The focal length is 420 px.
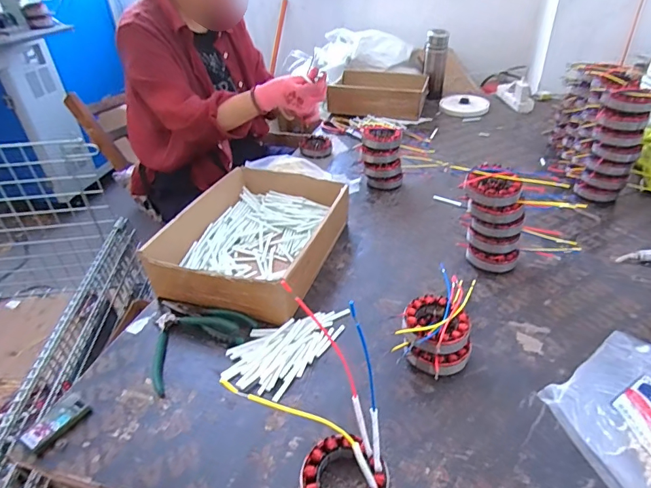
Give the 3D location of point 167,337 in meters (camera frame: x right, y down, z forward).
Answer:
(-0.226, 0.136, 0.615)

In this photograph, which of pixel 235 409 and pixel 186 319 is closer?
pixel 235 409

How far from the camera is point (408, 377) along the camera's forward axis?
544 mm

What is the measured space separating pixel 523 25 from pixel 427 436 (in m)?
1.935

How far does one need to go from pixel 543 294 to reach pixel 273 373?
44.2cm

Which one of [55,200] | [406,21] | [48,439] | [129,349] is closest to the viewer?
[48,439]

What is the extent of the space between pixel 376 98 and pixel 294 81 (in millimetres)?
488

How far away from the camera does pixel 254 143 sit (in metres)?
1.360

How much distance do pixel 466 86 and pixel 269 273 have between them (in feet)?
4.210

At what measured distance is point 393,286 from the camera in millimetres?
708

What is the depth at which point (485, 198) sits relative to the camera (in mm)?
647

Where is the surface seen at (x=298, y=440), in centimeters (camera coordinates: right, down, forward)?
(-3.1, 22.7, 48.4)

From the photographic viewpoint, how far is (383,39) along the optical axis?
5.088 ft

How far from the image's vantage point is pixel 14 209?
1.231 meters

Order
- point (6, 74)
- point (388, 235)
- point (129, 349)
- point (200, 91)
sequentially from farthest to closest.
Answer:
1. point (6, 74)
2. point (200, 91)
3. point (388, 235)
4. point (129, 349)

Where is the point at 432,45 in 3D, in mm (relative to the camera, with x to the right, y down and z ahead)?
(349, -646, 1339)

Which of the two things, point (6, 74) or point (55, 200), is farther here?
point (6, 74)

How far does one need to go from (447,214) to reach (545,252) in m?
0.207

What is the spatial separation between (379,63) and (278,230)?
3.341 ft

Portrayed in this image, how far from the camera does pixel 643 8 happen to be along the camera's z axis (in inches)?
49.16

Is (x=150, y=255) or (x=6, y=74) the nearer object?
(x=150, y=255)

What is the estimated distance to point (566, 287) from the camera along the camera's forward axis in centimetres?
66.5

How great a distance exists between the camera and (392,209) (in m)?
0.895
